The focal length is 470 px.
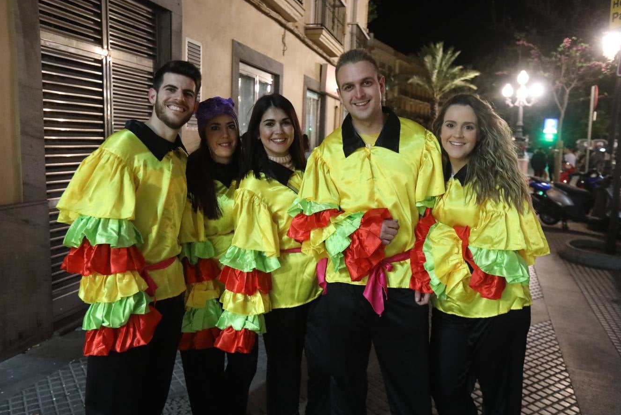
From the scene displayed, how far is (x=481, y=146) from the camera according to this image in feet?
8.34

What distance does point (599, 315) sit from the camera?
5134 millimetres

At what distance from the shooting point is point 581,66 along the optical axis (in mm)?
18997

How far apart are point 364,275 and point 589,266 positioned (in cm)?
624

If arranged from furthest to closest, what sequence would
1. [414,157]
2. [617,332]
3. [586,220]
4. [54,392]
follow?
[586,220] > [617,332] > [54,392] > [414,157]

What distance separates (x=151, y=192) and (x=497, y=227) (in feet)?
5.69

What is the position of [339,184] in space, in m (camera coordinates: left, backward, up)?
(-0.15, -2.46, 0.12)

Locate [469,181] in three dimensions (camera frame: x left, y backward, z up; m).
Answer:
(-0.82, -2.44, 0.14)

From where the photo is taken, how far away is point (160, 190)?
2362 millimetres

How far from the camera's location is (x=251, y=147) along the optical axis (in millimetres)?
2756

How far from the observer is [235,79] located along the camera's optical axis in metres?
7.08

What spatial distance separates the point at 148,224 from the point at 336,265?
96 cm

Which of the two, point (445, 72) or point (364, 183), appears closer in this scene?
point (364, 183)

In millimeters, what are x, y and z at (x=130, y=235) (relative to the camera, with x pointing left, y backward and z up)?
(823, -2143, -128)

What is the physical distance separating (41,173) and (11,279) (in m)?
0.87

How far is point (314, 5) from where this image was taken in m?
11.0

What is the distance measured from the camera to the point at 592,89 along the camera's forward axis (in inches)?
476

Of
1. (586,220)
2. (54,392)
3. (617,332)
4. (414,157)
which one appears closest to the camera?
(414,157)

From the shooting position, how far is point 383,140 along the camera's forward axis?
95.3 inches

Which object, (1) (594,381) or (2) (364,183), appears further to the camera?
(1) (594,381)

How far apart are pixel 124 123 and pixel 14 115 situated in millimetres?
1558

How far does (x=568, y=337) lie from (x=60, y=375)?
4429 mm
